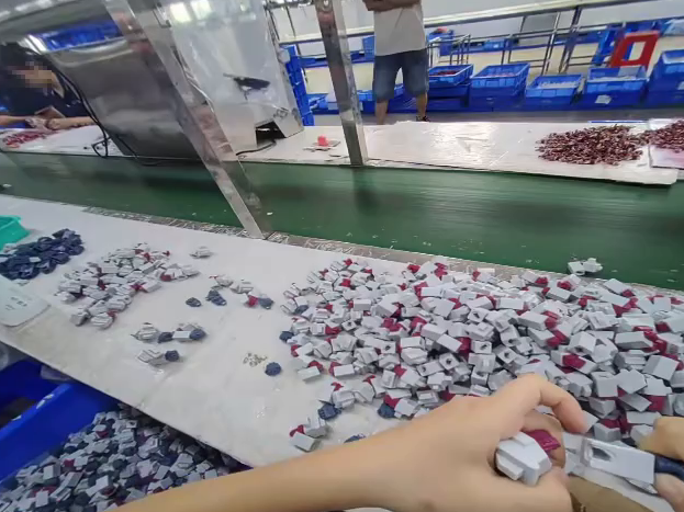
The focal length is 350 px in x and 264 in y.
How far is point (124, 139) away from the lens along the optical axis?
1393 mm

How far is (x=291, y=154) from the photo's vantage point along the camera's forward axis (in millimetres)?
1163

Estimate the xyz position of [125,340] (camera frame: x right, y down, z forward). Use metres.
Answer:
(-0.330, 0.175, 0.536)

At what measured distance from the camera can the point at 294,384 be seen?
400 millimetres

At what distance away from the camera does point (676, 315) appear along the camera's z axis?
31.9 centimetres

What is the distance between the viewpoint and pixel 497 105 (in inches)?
128.07

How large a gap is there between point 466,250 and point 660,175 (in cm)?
47.9

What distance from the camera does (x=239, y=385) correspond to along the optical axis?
1.368 ft

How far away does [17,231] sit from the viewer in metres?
0.94

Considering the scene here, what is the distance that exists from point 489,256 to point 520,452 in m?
0.46

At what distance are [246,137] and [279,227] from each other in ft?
2.19

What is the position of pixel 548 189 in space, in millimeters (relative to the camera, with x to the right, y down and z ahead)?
(429, -180, 721)

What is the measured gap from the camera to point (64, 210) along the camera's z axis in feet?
3.50

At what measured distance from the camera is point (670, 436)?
0.418 feet

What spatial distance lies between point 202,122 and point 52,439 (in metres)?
0.76

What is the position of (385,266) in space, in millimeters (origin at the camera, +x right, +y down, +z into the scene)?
(71, 24, 546)
